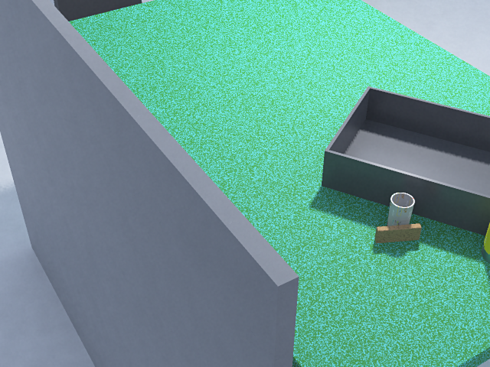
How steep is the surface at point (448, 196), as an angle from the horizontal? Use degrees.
90
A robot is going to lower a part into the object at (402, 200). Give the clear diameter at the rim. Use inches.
1.3
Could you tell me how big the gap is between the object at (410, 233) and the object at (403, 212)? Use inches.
0.2
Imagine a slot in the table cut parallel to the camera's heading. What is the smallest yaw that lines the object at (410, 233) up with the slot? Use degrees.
83
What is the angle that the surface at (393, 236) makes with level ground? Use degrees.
90
